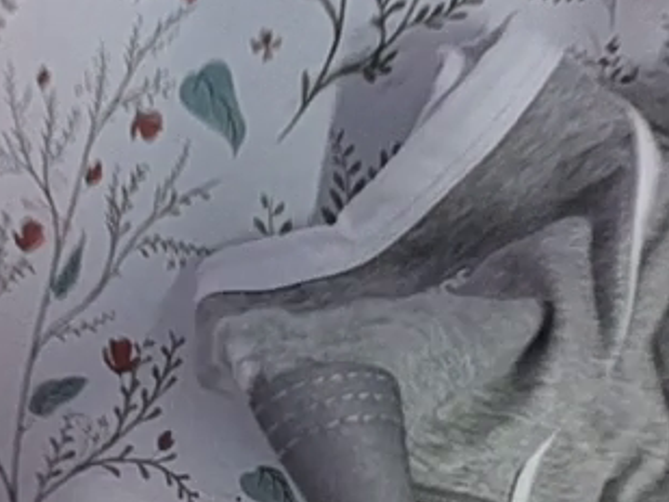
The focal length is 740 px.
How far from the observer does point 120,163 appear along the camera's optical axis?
9.53 inches

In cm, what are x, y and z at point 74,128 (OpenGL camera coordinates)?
(-9.1, 4.1, -24.5)

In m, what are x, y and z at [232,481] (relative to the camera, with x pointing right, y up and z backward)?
(-0.032, -0.072, -0.220)

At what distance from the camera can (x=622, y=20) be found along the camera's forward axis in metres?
0.240

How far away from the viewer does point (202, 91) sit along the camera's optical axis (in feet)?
0.803

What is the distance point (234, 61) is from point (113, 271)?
0.270 feet

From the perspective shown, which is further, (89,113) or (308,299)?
(89,113)

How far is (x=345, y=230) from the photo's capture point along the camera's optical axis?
219mm

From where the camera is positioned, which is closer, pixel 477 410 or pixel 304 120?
pixel 477 410

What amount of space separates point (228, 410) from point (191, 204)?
0.067 m

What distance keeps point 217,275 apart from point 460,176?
0.081 meters

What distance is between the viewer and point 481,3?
9.64 inches

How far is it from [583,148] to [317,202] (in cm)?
8.5

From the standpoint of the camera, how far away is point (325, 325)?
8.39 inches

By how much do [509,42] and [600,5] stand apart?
67mm

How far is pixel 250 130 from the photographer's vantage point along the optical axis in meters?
0.241

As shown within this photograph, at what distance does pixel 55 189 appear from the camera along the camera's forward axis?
0.242 metres

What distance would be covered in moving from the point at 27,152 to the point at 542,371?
185 mm

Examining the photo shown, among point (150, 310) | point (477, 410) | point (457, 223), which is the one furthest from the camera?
point (150, 310)

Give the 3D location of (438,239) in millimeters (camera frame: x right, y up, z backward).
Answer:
(30, 3, -212)

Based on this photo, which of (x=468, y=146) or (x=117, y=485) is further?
(x=117, y=485)

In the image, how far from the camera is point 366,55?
0.243 metres

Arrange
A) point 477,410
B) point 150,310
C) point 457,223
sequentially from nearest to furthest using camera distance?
point 477,410 < point 457,223 < point 150,310
